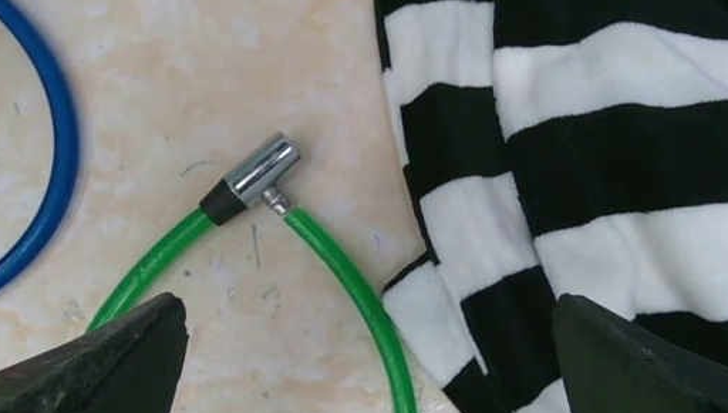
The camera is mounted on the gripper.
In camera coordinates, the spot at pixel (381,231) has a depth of 341 millimetres.
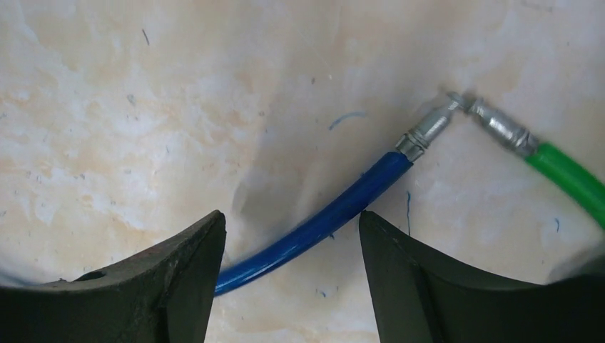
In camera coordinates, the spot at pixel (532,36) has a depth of 124 millimetres.
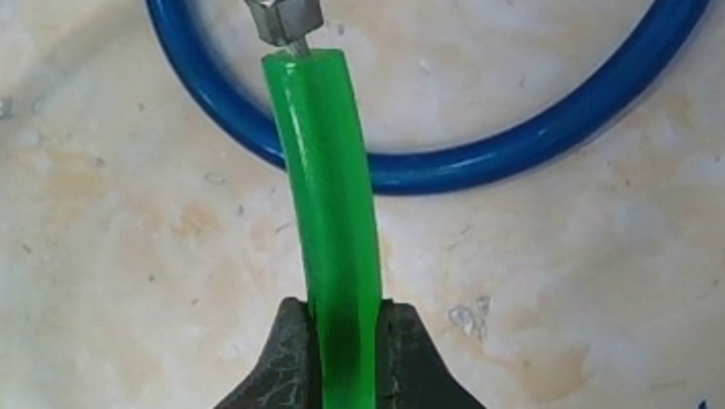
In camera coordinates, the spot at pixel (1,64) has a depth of 298 millimetres.
